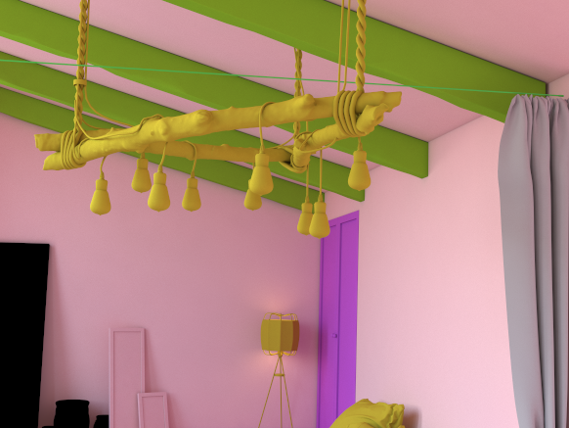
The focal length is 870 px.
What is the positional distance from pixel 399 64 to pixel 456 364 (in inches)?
95.3

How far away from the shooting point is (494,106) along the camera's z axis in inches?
195

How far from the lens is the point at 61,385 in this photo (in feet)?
32.2

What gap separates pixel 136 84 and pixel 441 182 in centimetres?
301

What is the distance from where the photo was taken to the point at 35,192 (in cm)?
996

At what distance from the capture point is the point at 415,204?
284 inches

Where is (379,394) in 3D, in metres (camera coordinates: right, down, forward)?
(0.88, 1.66, 7.95)

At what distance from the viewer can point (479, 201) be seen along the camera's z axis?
234 inches

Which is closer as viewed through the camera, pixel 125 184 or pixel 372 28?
pixel 372 28

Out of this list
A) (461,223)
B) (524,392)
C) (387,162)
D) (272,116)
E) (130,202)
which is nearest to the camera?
(272,116)

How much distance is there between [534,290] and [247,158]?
1721 mm

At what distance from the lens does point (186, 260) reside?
1021 cm

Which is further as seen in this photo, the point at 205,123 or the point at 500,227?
the point at 500,227

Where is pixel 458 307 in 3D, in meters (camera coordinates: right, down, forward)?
(1.25, 0.67, 6.22)

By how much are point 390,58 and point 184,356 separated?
240 inches

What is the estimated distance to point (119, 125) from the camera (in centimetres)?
1006

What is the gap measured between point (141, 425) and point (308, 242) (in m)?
2.88

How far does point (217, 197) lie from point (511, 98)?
19.0 ft

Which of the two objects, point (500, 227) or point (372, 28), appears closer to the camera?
point (372, 28)

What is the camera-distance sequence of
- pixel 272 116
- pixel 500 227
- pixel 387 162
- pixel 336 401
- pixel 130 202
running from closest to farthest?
pixel 272 116 < pixel 500 227 < pixel 387 162 < pixel 336 401 < pixel 130 202

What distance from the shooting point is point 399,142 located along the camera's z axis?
694 centimetres

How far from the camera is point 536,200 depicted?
15.4 ft

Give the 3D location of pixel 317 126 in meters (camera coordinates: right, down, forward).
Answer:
(0.26, -0.68, 6.82)
